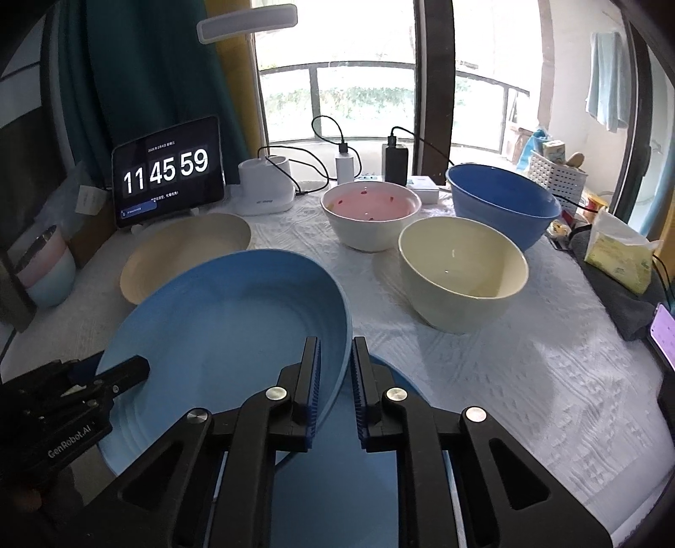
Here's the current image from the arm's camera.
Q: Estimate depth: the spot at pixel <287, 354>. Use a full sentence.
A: The estimated depth of the spot at pixel <287, 354> from the camera is 16.0 cm.
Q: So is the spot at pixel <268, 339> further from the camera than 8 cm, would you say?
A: Yes
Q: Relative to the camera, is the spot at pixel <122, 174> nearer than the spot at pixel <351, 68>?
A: Yes
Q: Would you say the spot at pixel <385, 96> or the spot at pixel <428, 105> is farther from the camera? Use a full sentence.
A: Depth comparison of the spot at pixel <385, 96> and the spot at pixel <428, 105>: the farther is the spot at pixel <385, 96>.
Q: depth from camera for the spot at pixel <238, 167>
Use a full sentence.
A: The distance between the lens and the spot at pixel <238, 167> is 40.6 cm.
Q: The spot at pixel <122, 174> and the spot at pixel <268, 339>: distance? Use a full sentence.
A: Going straight from the spot at pixel <122, 174> to the spot at pixel <268, 339> covers 48.4 cm.
